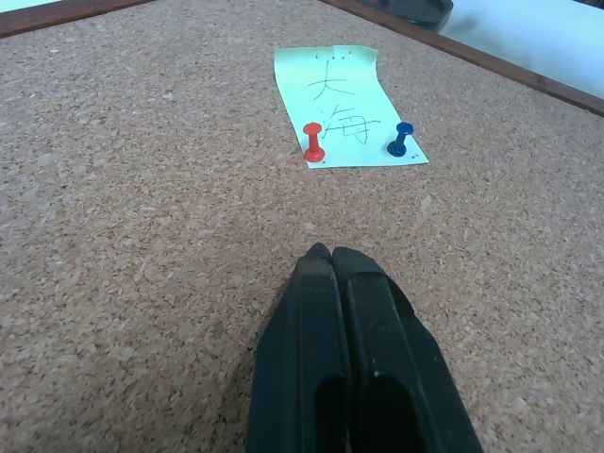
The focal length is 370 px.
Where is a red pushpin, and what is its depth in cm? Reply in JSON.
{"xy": [313, 155], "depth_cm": 13.7}
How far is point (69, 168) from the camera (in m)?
0.117
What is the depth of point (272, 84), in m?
0.169
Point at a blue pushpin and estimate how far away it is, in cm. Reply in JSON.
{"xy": [397, 148], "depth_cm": 14.7}
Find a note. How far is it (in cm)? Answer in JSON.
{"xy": [330, 89], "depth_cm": 17.4}
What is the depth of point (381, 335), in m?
0.064
